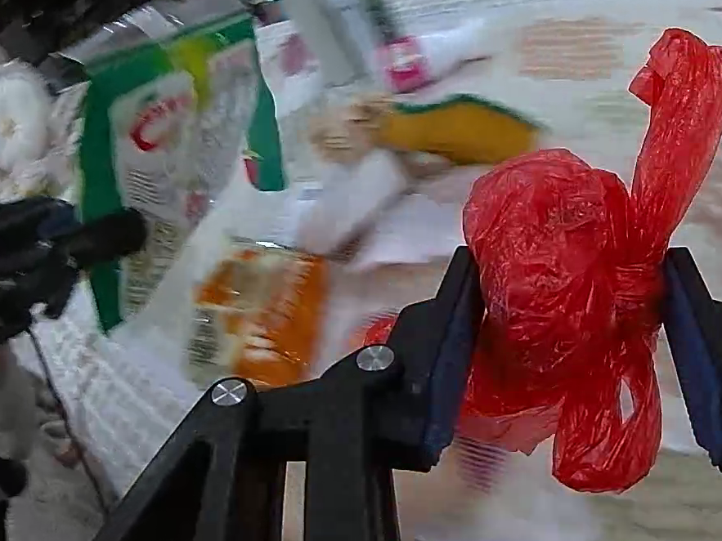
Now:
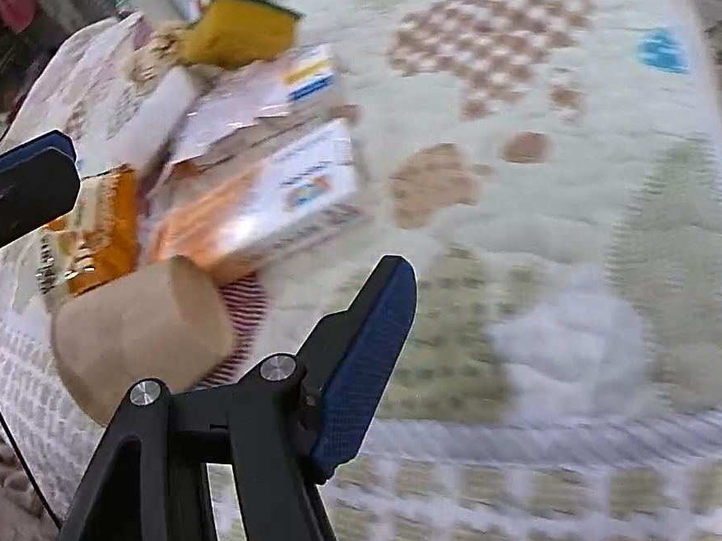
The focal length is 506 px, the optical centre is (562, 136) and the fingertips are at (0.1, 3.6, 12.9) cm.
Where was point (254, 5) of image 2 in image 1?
[500, 117]
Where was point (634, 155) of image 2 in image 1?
out of view
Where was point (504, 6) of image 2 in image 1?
out of view
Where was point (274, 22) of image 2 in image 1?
[515, 135]
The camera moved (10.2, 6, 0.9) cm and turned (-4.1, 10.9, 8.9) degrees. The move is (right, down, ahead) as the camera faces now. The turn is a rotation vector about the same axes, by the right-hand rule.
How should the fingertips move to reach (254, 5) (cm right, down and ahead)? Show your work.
In image 1: (500, 117)
Lens distortion: too large to triangulate
Depth by eye ≈ 27.0 cm
Right of the camera ≈ -19.5 cm
Down from the camera ≈ -8.3 cm
From the fingertips = (right, down, depth) − fingertips = (-19.5, -8.3, 27.0) − (0.1, 3.6, 12.9) = (-19.6, -11.9, 14.1) cm
Would closing now pinch that exact spot? no
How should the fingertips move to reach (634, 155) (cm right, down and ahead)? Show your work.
In image 1: out of view, so can't triangulate
Depth by eye ≈ 22.2 cm
Right of the camera = (x − centre x) × depth / focal length = (634 − 562) × 22.2 / 506 = 3.2 cm
Down from the camera = (y − centre y) × depth / focal length = (155 − 136) × 22.2 / 506 = 0.8 cm
From the fingertips = (right, down, depth) − fingertips = (3.2, 0.8, 22.2) − (0.1, 3.6, 12.9) = (3.1, -2.8, 9.3) cm
Would closing now pinch that exact spot? no
